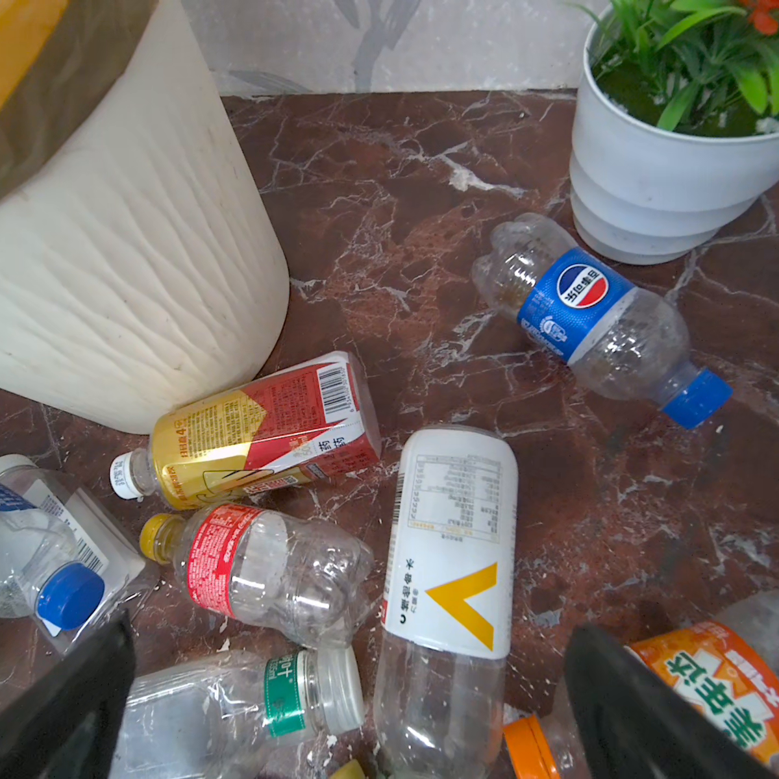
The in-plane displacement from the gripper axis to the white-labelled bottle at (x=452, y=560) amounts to 55 mm right and 77 mm down.
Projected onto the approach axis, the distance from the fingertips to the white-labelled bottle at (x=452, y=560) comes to 94 mm.
